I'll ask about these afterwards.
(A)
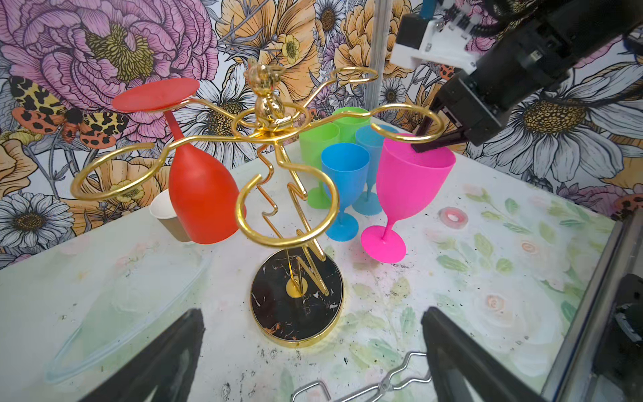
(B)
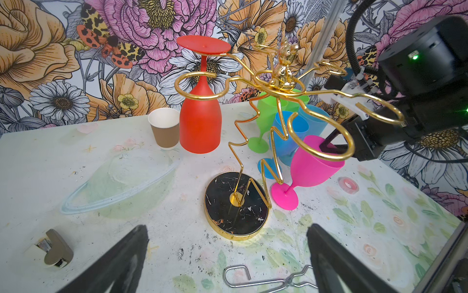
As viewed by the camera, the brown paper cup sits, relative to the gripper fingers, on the left.
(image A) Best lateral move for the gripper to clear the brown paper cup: right.
